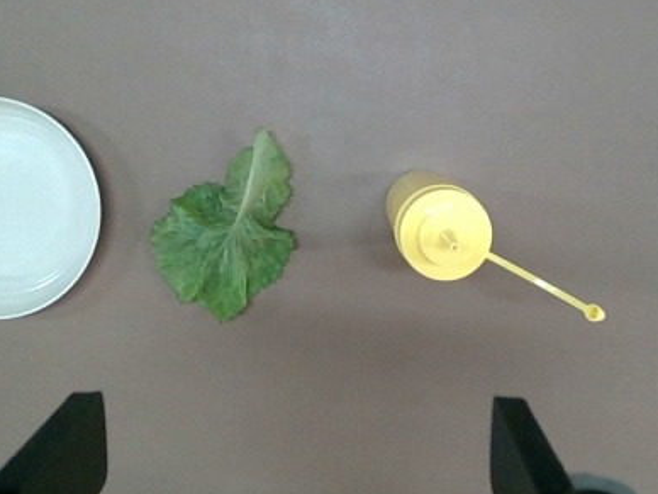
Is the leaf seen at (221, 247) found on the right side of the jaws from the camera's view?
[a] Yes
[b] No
b
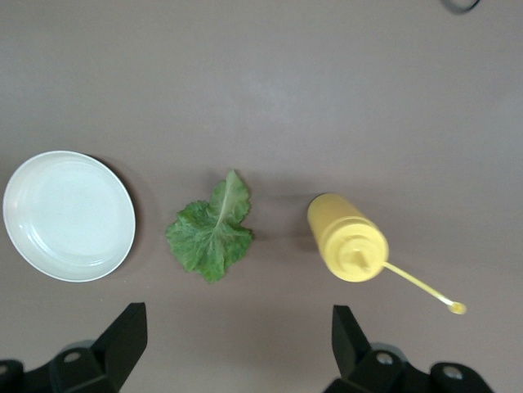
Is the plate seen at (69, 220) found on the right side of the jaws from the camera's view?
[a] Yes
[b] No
b
